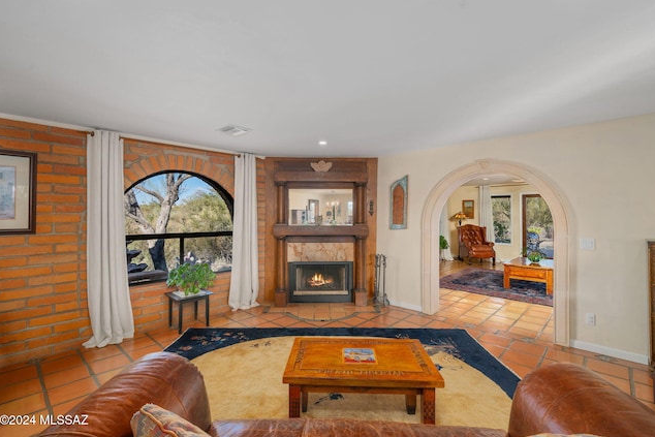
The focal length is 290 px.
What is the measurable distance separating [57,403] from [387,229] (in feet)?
13.0

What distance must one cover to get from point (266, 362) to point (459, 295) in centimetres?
361

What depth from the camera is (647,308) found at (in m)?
2.64

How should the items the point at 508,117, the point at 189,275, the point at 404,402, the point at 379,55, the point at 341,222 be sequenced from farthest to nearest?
the point at 341,222
the point at 189,275
the point at 508,117
the point at 404,402
the point at 379,55

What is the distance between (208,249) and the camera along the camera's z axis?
4127 millimetres

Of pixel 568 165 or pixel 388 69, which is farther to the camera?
pixel 568 165

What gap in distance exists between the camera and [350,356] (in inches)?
77.3

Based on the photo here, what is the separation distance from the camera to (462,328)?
351 centimetres

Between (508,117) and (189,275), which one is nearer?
(508,117)

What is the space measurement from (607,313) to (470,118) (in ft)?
7.79

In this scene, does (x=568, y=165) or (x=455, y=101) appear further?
(x=568, y=165)

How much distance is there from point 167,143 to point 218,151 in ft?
2.11

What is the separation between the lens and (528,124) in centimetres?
292

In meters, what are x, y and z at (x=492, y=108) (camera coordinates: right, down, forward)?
(1.44, -0.95, 2.50)

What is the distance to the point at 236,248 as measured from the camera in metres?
4.17

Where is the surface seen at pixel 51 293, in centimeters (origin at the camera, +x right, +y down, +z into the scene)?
(-271, 74, 284)

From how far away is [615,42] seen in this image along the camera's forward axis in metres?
1.54

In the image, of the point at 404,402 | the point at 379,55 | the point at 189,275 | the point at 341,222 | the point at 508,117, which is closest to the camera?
the point at 379,55

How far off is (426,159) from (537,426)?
3451mm

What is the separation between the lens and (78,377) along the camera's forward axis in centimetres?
247

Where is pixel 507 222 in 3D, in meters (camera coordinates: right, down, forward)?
(5.29, 0.12, 8.41)

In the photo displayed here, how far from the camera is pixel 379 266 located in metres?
4.54

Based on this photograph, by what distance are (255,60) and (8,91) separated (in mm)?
1987
